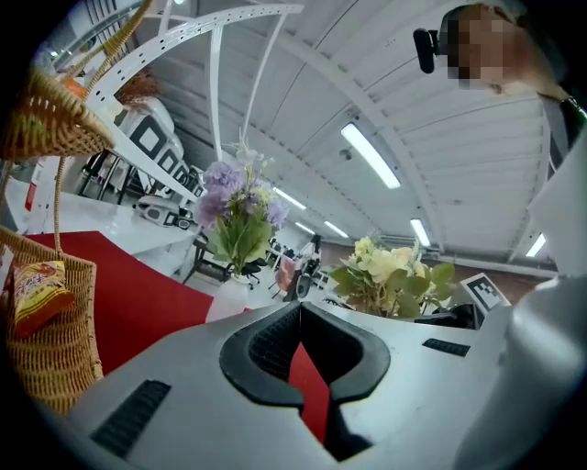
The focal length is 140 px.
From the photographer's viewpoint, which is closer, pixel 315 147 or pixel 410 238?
pixel 315 147

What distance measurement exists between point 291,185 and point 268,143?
168.5 cm

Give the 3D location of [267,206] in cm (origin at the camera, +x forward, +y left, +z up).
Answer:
(17.6, 3.8, 3.7)

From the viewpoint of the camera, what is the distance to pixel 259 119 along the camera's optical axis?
2.167m

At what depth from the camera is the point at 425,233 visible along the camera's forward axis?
2385 millimetres

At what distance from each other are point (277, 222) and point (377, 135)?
223.5cm

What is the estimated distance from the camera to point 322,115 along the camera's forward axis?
164.1 centimetres

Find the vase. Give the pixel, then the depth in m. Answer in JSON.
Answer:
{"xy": [230, 298], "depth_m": 0.218}

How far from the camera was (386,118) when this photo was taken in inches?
48.29

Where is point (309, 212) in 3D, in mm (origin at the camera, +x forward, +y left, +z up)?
(4701, -450, 761)

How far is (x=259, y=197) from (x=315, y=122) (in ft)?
7.942

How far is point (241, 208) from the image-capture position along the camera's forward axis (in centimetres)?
16.3

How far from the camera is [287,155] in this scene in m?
2.920

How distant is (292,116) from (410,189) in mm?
2452

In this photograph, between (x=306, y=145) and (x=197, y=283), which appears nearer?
(x=197, y=283)

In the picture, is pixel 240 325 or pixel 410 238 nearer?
pixel 240 325

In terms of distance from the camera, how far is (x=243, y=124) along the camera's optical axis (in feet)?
3.608

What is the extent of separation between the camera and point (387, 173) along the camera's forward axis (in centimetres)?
165.9
